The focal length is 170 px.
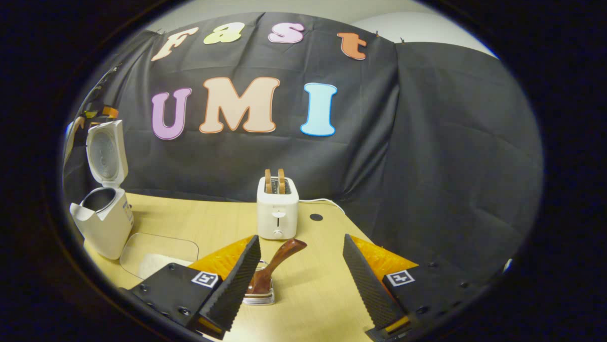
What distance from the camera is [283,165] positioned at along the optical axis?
32.31 inches

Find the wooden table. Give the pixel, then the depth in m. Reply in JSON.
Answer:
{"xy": [314, 290], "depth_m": 0.294}

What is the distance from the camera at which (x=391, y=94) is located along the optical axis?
0.811m

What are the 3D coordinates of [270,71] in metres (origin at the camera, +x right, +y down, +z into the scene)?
(-0.170, -0.579, 0.677)

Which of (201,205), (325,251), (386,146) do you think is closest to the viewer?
(325,251)

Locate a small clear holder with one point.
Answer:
(259, 298)

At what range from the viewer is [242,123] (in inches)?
28.53

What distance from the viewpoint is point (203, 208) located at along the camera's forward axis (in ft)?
1.982

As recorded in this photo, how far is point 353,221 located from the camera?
3.073 feet

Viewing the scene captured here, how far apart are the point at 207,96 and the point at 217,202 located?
0.602 metres

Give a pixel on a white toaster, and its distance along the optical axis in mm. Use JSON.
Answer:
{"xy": [278, 207], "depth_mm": 453}

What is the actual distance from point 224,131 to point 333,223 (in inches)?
27.55

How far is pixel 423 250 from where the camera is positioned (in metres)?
0.575

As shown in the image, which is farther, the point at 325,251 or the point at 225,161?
the point at 225,161

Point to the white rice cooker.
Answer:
[105,223]

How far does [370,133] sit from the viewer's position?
86.2 cm

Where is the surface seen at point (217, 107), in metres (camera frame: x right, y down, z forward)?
(-0.427, -0.356, 0.667)

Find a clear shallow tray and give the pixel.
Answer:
[155,253]

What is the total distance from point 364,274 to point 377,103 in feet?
3.158

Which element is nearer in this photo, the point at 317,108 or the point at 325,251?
the point at 325,251

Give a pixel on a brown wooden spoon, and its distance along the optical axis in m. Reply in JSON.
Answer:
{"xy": [278, 260], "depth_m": 0.249}

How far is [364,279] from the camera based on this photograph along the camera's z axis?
0.250 ft

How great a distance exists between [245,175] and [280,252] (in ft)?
2.042
